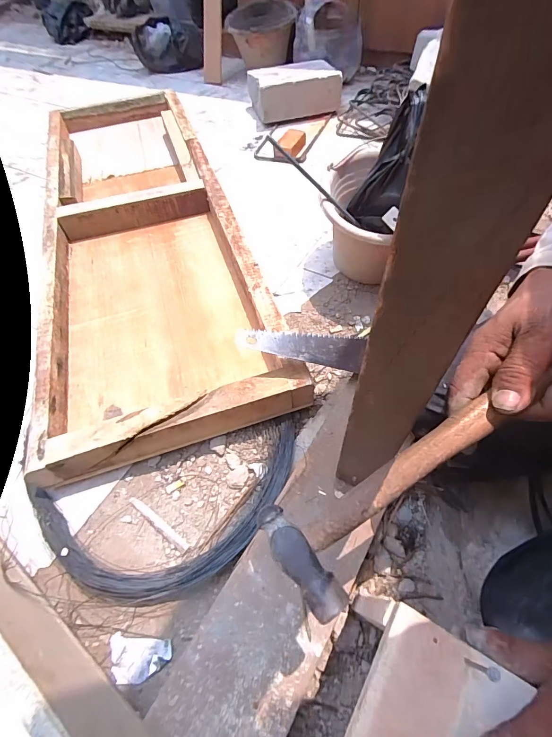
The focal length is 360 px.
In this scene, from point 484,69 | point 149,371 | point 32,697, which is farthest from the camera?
point 149,371

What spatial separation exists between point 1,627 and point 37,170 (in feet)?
4.000

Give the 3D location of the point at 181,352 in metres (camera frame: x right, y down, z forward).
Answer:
(-0.164, -0.028, 0.624)

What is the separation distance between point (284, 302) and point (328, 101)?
0.864 metres

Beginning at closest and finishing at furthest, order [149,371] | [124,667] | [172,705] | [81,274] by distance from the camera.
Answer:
[172,705] < [124,667] < [149,371] < [81,274]

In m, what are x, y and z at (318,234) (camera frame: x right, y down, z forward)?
(0.099, -0.311, 0.829)

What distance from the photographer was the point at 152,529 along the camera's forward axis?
489mm

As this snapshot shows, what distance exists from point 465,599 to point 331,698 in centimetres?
18.4

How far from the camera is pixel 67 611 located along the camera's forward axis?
0.431 meters

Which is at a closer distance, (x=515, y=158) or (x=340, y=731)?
(x=515, y=158)

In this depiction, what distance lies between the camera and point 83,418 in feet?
1.832

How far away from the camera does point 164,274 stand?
0.755 metres

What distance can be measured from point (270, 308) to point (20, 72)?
73.32 inches

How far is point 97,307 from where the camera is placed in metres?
0.698

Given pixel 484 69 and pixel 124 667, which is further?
pixel 124 667

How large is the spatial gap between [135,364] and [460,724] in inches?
22.70

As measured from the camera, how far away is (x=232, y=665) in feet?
1.154

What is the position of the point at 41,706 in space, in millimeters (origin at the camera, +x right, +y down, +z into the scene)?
(-163, 234, 249)

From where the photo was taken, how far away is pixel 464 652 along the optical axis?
0.719 feet

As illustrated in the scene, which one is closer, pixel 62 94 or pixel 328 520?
pixel 328 520

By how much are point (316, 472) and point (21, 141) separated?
4.583ft

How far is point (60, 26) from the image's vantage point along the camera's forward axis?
1.740m

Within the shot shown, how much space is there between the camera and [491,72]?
0.334ft
